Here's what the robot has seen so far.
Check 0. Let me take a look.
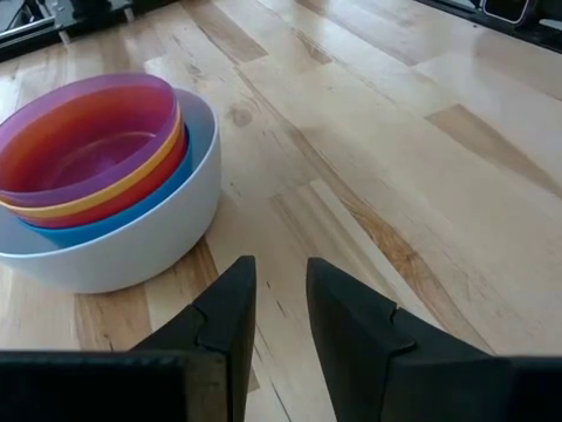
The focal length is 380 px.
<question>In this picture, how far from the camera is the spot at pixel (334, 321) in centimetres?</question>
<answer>8.2</answer>
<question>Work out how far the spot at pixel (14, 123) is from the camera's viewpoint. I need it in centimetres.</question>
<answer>23.1</answer>
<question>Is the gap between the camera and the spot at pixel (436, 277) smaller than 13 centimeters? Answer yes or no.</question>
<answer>no</answer>
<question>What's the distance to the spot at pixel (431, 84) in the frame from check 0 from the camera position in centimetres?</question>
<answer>32.6</answer>
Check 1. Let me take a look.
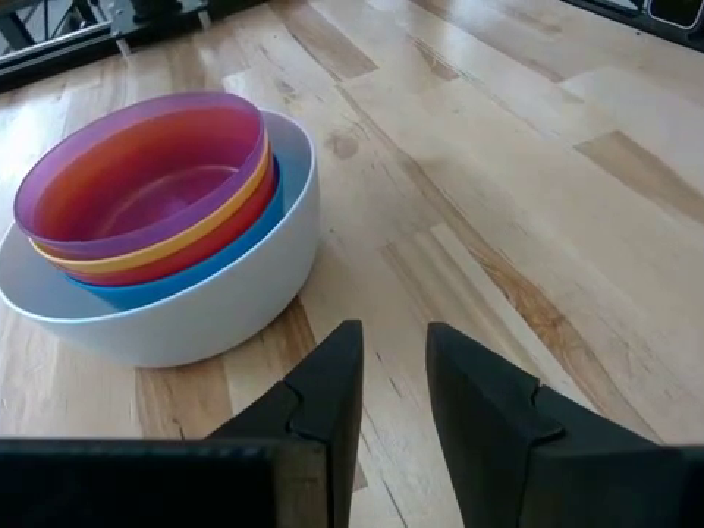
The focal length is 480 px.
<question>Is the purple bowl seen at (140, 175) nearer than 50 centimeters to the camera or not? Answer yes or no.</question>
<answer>yes</answer>
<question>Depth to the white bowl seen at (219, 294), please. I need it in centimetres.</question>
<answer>19.2</answer>
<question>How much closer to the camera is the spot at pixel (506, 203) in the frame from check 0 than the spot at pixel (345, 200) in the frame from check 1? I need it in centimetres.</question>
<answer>6.6</answer>
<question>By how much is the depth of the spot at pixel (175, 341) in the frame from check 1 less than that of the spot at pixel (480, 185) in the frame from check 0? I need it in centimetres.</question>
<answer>4.3</answer>
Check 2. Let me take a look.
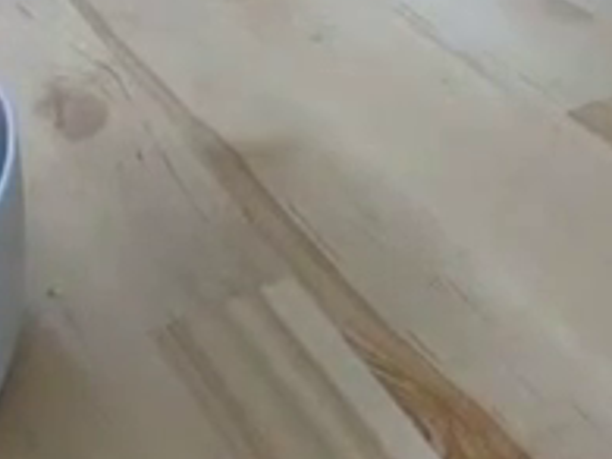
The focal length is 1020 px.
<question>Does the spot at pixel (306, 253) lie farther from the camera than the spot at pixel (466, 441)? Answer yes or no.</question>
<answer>yes</answer>
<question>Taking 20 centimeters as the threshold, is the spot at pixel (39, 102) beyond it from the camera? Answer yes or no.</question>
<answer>yes</answer>
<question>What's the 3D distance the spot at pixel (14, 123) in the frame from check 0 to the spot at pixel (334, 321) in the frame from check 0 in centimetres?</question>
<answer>25.0</answer>
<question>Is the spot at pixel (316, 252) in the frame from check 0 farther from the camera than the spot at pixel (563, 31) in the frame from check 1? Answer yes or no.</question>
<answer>no</answer>
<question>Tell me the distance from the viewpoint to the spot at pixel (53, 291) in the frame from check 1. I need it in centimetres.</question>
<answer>23.5</answer>
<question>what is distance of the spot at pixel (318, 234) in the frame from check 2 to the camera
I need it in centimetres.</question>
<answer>28.2</answer>
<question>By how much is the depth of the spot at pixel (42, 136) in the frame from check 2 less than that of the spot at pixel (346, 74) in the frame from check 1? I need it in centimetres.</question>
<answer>9.5</answer>
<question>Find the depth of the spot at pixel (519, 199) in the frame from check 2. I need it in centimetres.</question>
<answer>28.6</answer>
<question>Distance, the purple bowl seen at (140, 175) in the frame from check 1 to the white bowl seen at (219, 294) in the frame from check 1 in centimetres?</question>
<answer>12.2</answer>
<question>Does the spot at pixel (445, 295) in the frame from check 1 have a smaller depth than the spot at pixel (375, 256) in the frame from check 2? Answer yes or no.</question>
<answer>yes</answer>
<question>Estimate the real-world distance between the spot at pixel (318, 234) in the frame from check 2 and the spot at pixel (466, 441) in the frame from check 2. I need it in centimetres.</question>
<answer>7.9</answer>
